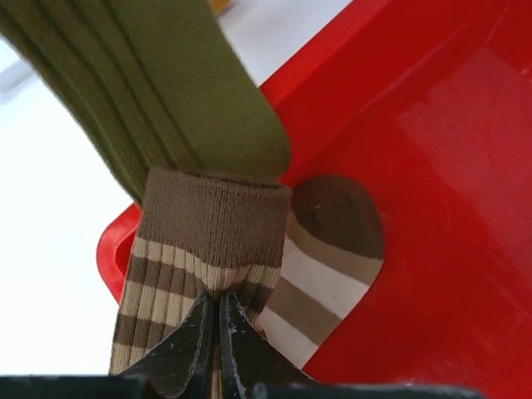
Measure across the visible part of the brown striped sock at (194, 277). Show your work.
Actual size ≈ 5.6 cm
Edge pixels: (128, 267), (271, 290)
Apparent size = sqrt((271 - 128)^2 + (290 - 267)^2) = 145 px
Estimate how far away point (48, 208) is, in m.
0.319
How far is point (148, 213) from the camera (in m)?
0.150
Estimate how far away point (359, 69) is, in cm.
19.6
